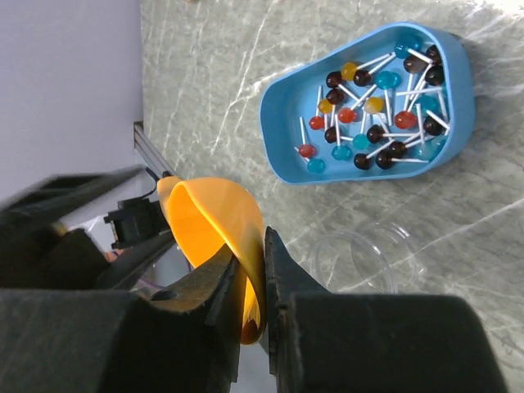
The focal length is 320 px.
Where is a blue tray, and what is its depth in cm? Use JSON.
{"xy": [290, 97], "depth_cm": 33.4}
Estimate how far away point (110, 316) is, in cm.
3.2
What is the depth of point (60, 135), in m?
0.713
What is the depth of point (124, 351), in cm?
3.1
